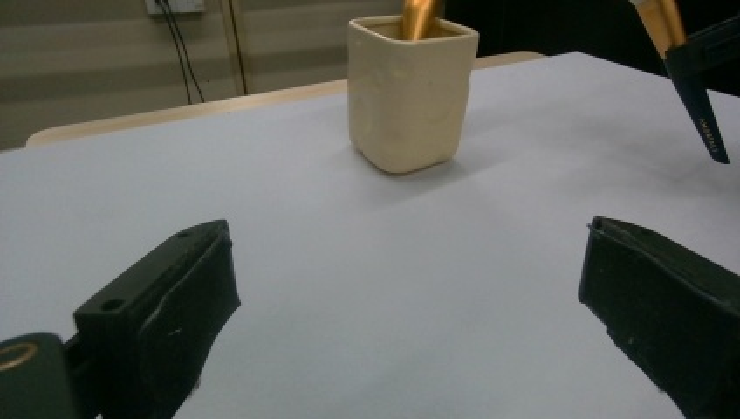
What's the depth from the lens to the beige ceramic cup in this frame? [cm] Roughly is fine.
27 centimeters

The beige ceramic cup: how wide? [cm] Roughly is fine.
10 centimeters

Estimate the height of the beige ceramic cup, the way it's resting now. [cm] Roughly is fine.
11 centimeters

